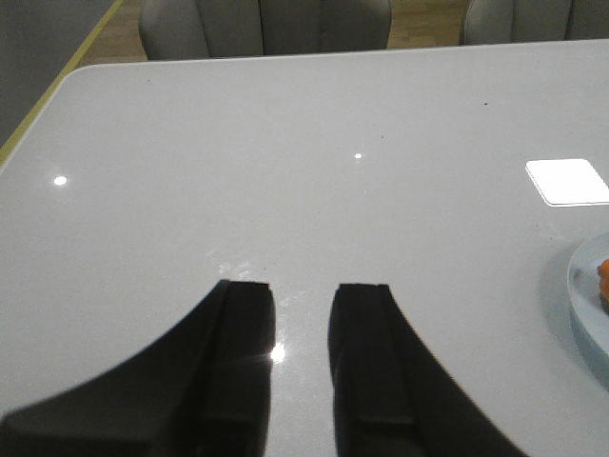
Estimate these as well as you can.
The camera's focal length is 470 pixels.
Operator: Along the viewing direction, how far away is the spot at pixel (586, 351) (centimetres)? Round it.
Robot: 37
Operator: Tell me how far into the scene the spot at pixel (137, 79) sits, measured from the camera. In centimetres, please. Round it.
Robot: 76
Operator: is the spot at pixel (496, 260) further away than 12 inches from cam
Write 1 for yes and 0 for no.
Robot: 1
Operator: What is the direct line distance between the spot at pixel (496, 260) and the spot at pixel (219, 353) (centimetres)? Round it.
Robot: 41
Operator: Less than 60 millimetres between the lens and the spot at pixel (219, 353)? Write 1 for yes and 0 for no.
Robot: 0
